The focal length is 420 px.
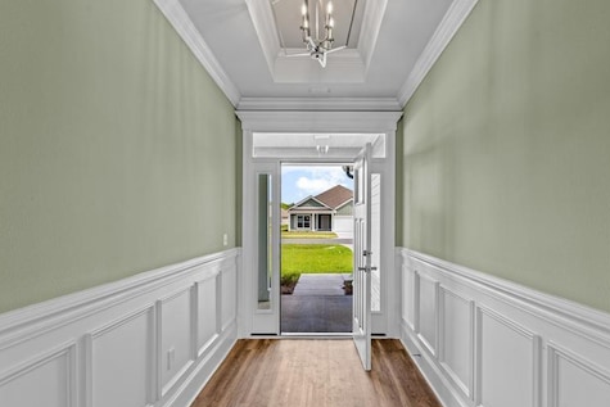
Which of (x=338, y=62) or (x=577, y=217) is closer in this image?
(x=577, y=217)

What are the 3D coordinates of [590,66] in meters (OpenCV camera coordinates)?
(0.93, -0.45, 1.34)

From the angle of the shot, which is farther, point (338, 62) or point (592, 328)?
point (338, 62)

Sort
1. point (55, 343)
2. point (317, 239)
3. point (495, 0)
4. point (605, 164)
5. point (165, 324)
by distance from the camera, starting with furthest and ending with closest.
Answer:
point (317, 239), point (165, 324), point (495, 0), point (55, 343), point (605, 164)

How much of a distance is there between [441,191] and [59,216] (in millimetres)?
2398

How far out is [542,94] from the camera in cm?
164

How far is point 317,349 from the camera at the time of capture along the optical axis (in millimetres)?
4138

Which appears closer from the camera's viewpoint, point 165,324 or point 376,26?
point 165,324

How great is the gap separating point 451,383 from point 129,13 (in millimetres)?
2826

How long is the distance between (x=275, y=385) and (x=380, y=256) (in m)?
1.81

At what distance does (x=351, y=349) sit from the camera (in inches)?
164

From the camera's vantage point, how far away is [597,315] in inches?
48.9

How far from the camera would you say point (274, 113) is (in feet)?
14.8

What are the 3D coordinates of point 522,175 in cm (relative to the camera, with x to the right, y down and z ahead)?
(96, -12, 181)

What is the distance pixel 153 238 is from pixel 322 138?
3609 mm

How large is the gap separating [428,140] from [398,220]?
1.29 m

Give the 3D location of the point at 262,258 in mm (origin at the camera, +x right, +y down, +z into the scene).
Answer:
(-470, 630, 4773)

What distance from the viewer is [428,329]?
3351 millimetres

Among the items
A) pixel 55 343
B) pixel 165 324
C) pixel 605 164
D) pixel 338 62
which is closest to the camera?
pixel 605 164

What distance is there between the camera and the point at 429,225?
3.35m

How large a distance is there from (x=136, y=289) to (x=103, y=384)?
1.48 feet

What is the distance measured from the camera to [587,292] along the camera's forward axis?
52.3 inches

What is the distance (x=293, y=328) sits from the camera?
210 inches
